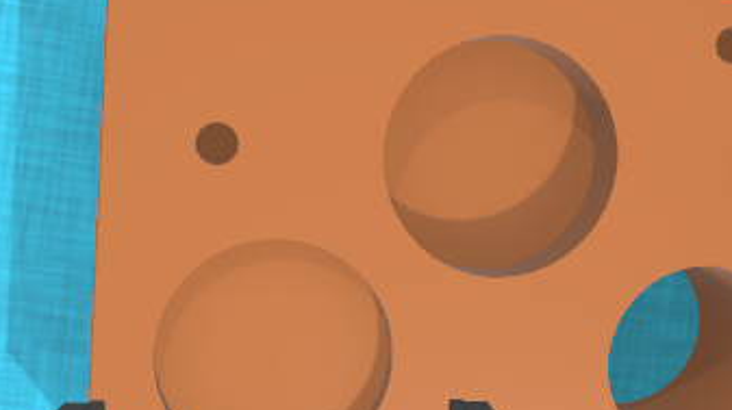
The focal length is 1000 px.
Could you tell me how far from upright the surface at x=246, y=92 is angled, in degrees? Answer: 90
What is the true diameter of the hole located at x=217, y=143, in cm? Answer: 0.8
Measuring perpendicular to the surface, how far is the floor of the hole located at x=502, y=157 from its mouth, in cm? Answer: 1.3
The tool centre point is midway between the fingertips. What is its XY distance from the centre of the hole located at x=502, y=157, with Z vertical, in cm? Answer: 5.7
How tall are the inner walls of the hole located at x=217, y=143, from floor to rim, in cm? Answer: 0.9
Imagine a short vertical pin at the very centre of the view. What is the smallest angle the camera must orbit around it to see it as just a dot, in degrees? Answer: 9
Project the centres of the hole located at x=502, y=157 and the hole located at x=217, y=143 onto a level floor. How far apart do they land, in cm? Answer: 5.6
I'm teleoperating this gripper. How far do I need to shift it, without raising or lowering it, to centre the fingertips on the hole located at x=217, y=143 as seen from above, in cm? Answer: 3.4
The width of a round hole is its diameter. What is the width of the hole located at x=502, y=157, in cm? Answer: 4.8
